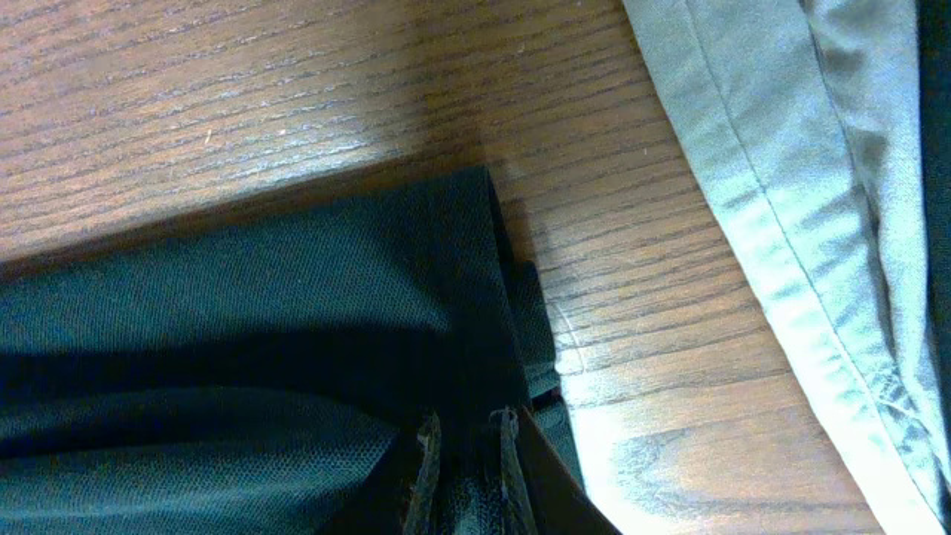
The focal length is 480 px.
**Question:** Q: lateral offset of the cloth located at (783,75) from the end effector's fingertips. In millimetres, please. Use signs: + is left.
**Answer:** -72

**Question:** In gripper-forward terms, how far away is the black fabric located at (226,358) from the tips? In millimetres, please.
**Answer:** 41

**Question:** Need the left-right offset of the black fabric located at (226,358) wrt the fingertips. In millimetres, please. Count left as positive.
**Answer:** +70

